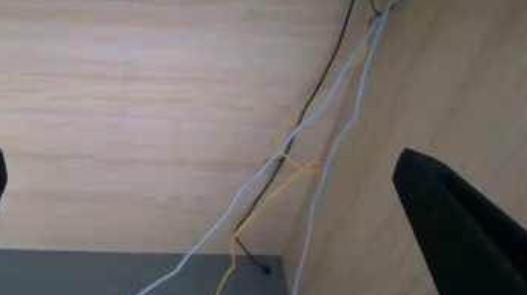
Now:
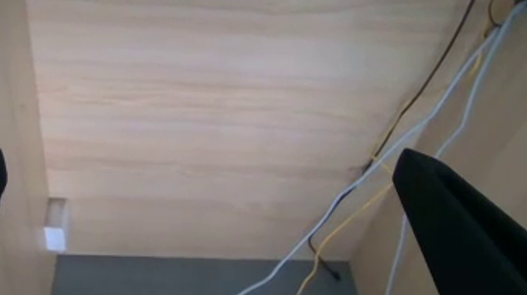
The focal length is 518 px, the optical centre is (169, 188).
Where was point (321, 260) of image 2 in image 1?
[249, 254]
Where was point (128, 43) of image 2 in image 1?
[20, 36]
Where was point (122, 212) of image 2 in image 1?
[44, 206]
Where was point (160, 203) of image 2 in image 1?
[80, 197]
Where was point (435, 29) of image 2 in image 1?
[325, 20]
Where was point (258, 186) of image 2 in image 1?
[176, 179]
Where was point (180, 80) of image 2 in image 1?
[78, 72]
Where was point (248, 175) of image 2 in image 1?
[163, 169]
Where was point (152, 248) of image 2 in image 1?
[81, 242]
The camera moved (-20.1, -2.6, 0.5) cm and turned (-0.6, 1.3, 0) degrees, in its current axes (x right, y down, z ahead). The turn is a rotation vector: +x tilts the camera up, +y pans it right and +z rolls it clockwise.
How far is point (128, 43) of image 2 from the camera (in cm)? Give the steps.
Same point in image 1: (20, 36)
Lens distortion: small
Corrected for the turn = (20, 36) rotated by (0.6, -1.3, 0) degrees = (7, 29)
Parallax in x = 7 − 128 = -121 px
Pixels from centre = 7 − 169 = -162 px
Depth = (focal length × move right − pixels from centre × move ahead) / parallax = (518 × (-20.1) − (-162) × 0.5) / (-121) = (-10411.8 − (-81)) / (-121) = -10330.8 / (-121) = 85.4 cm
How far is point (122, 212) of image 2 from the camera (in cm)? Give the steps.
Same point in image 1: (44, 206)
Lens distortion: small
Corrected for the turn = (44, 206) rotated by (0.6, -1.3, 0) degrees = (32, 201)
Parallax in x = 32 − 122 = -90 px
Pixels from centre = 32 − 169 = -137 px
Depth = (focal length × move right − pixels from centre × move ahead) / parallax = (518 × (-20.1) − (-137) × 0.5) / (-90) = (-10411.8 − (-68.5)) / (-90) = -10343.3 / (-90) = 114.9 cm
